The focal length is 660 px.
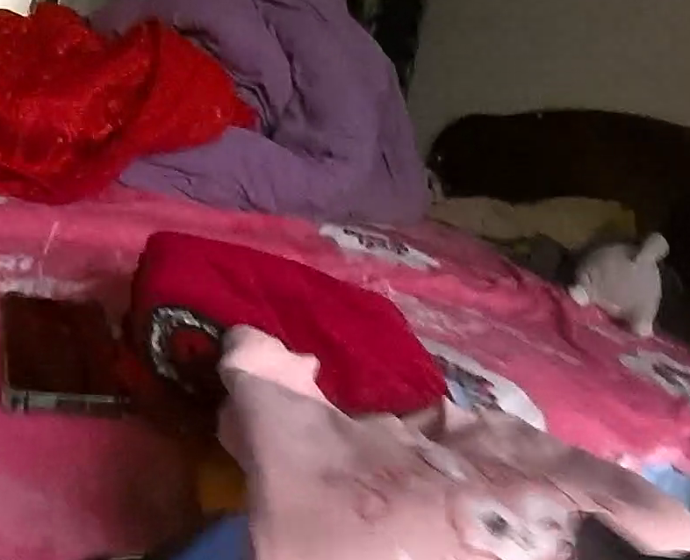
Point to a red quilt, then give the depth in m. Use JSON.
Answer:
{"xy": [9, 103], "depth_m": 0.694}

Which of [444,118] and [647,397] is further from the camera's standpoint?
[444,118]

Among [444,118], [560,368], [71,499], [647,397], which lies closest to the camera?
[71,499]

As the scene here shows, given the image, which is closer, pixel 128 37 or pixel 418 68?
pixel 128 37

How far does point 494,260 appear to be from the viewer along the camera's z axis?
1077 millimetres

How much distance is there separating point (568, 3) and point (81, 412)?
8.645 feet

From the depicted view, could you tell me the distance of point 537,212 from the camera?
5.458 feet

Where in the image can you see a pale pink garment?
[404, 491]

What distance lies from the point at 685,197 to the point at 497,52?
51.47 inches

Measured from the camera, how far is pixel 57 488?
0.31 m

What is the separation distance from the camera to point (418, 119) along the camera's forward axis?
3.06 metres

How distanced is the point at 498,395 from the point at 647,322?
76.8cm

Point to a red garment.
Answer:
(298,322)

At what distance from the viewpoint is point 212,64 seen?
89.4 cm

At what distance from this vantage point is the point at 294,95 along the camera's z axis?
104.7cm

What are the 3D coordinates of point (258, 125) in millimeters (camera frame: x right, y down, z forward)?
(-131, -234, 960)

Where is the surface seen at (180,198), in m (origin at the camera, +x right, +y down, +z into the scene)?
(-0.213, -0.108, 0.828)

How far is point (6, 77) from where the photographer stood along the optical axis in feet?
2.38

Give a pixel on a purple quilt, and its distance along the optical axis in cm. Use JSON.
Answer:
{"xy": [290, 94], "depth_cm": 104.2}

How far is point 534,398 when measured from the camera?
582 mm

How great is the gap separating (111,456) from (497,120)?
2.50m
